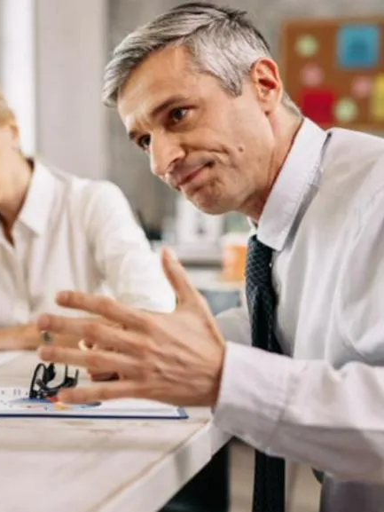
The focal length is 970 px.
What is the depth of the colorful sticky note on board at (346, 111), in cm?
494.5
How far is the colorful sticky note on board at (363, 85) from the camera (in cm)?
491.4
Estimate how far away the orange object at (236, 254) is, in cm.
364.1
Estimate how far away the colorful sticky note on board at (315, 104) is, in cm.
495.7
